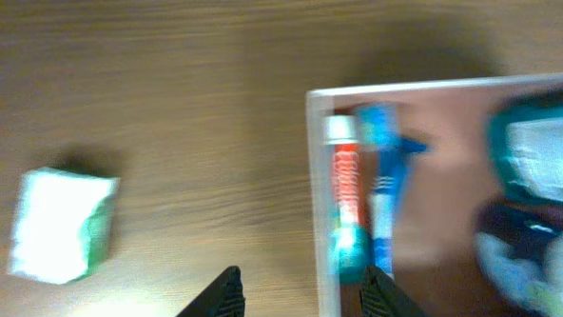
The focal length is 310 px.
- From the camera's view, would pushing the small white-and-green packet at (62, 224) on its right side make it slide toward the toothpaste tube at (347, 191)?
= no
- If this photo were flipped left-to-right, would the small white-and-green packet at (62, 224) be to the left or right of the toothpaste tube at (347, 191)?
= right
